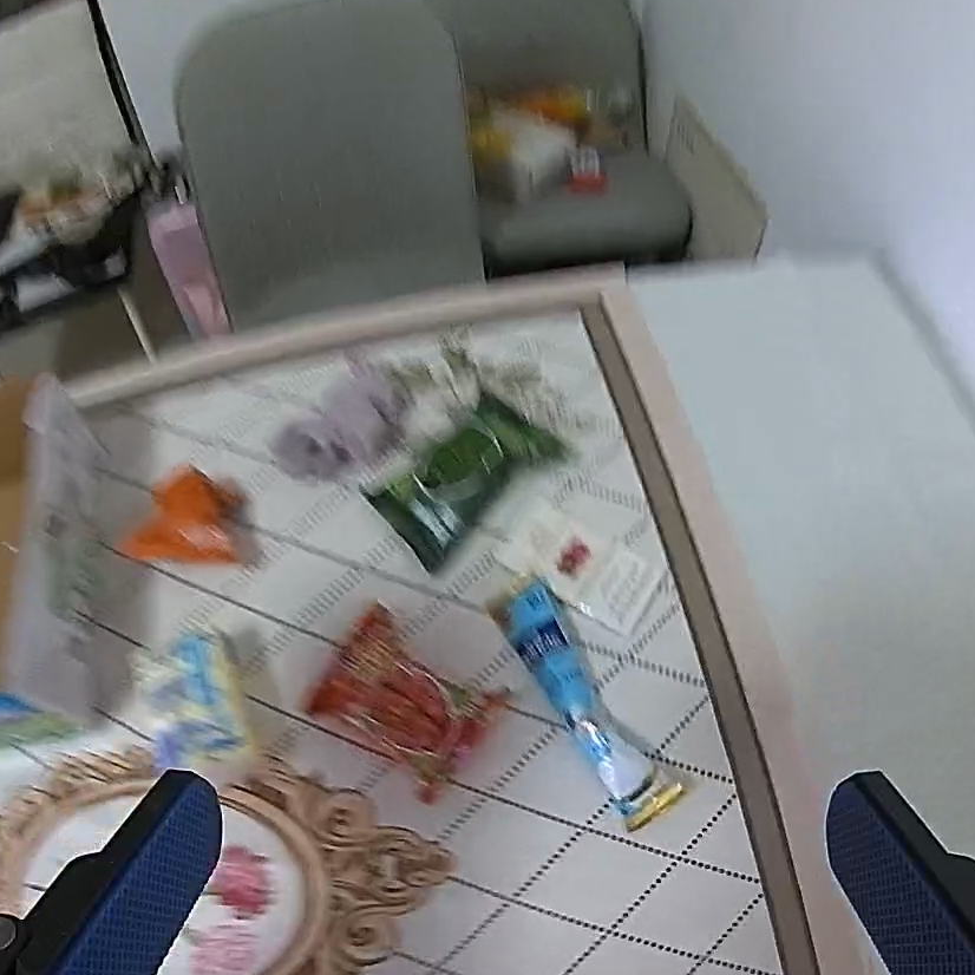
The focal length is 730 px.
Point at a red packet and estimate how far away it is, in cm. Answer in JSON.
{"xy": [404, 698], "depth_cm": 43.6}
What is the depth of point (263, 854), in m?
0.42
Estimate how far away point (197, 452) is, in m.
0.54
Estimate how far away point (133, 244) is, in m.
1.10
